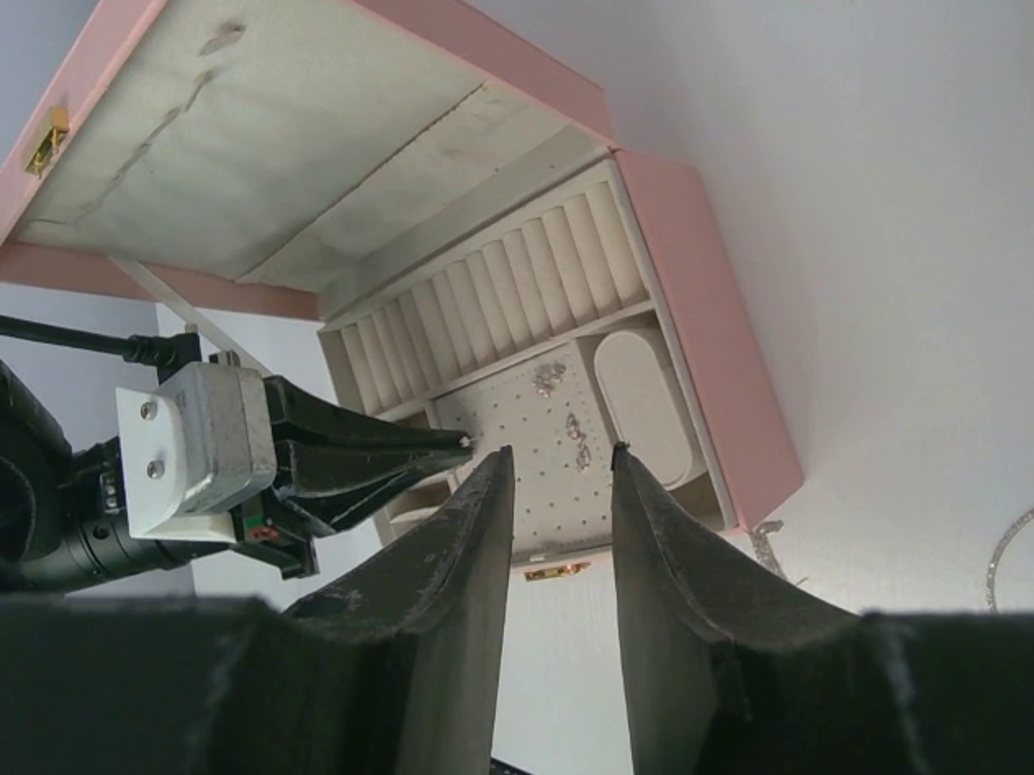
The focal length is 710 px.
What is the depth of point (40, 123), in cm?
23.7
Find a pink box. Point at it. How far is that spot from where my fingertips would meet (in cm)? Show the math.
Where the fingertips would meet: at (561, 463), depth: about 14.9 cm
Pink box: at (334, 152), depth: about 29.6 cm
Ahead = object depth - fingertip depth = 29.6 - 14.9 = 14.7 cm
Right of the fingertips: about -9.7 cm
Down from the fingertips: about -11.4 cm
Distance = sqrt(ahead^2 + right^2 + down^2) = sqrt(14.7^2 + (-9.7)^2 + (-11.4)^2) = 21.0 cm
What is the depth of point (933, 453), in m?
0.317
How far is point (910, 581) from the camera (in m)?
0.330
